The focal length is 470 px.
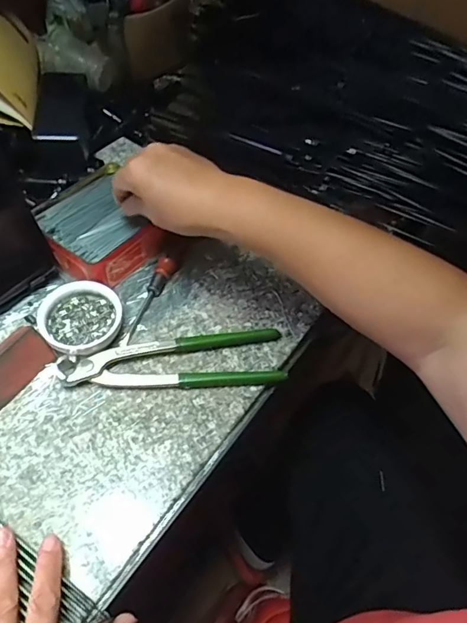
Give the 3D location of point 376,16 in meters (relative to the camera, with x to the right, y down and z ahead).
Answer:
(0.181, -0.373, 0.597)

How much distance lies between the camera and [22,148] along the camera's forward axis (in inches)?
20.98

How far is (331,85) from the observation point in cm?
61.3

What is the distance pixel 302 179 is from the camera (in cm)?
61.0

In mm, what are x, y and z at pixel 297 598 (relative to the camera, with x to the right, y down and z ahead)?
(75, 337, 555)

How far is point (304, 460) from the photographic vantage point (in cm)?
63.1

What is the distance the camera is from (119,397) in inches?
16.27

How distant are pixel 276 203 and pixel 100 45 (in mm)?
452

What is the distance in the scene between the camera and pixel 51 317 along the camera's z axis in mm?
444

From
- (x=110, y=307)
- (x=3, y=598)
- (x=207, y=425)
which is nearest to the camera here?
(x=3, y=598)

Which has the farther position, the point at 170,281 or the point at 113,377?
the point at 170,281

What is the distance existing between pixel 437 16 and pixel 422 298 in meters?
0.656

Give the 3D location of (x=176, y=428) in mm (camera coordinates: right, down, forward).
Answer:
(-49, 100, 402)

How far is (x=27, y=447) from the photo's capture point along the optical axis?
1.255ft

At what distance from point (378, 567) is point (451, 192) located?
42.2cm

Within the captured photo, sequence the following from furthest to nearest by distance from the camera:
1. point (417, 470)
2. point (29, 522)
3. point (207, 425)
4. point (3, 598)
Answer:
point (417, 470) → point (207, 425) → point (29, 522) → point (3, 598)

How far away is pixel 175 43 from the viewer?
2.468 ft

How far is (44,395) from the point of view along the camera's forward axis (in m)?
0.410

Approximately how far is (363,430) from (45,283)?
39.6 centimetres

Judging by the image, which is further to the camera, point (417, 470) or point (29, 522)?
point (417, 470)

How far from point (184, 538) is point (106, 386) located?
76.9 cm

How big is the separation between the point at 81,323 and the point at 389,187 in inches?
15.47

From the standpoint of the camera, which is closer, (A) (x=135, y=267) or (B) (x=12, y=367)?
(B) (x=12, y=367)
